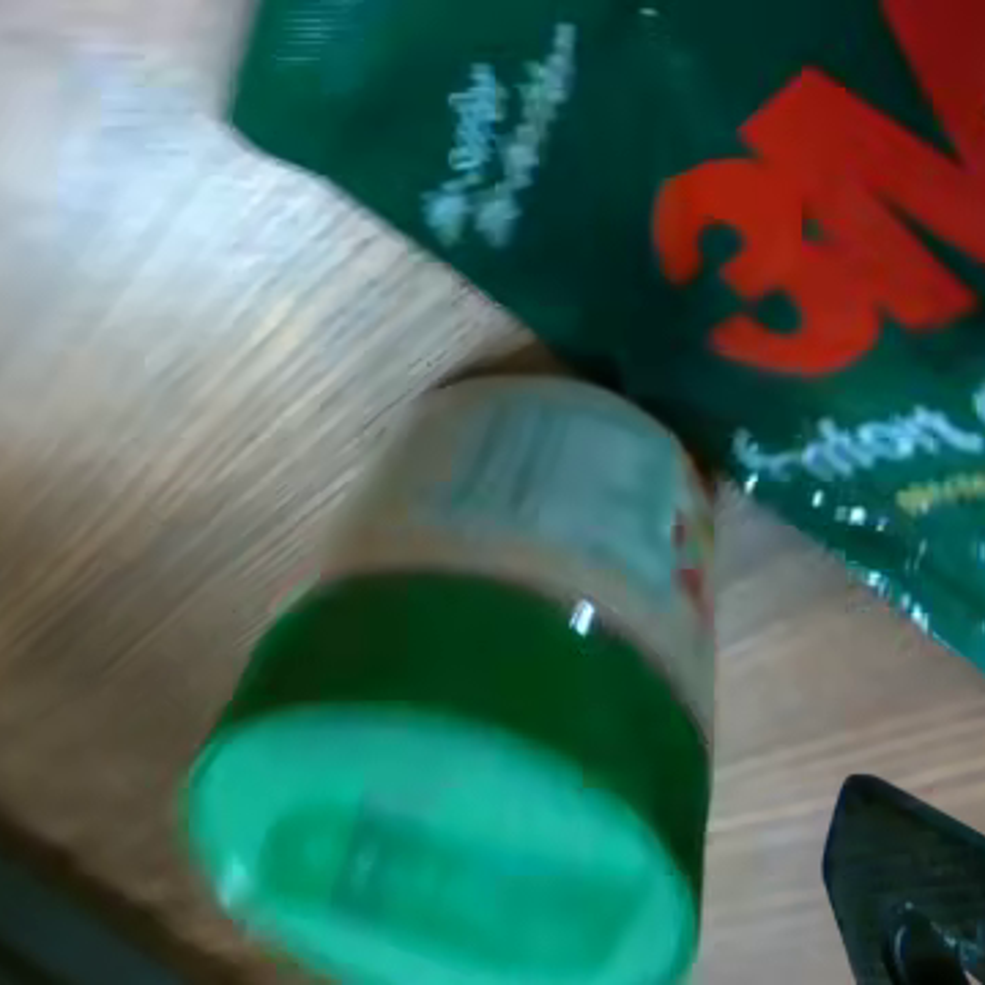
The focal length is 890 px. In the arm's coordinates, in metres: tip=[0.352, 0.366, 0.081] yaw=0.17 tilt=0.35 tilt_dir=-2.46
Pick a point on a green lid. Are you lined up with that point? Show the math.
Green lid: pixel (463, 740)
Spot straight below the gripper: (417, 762)
Error right in the picture ≈ 0.005 m
Error up in the picture ≈ 0.005 m
Picture right, in the arm's axes = (cos(yaw), sin(yaw)) = (cos(0.17), sin(0.17)) = (0.986, 0.169)
Picture up, in the arm's axes = (-sin(yaw), cos(yaw)) = (-0.169, 0.986)
Move = error right × picture right + error up × picture up = 0.005 × (0.986, 0.169) + 0.005 × (-0.169, 0.986) = (0.004, 0.006) m
Target = tip + move = (0.352, 0.366) + (0.004, 0.006) = (0.356, 0.372) m
Distance to move = √(0.004² + 0.006²) = 0.007 m
Lined up (within 0.02 m)? 0.007 < 0.02, so yes
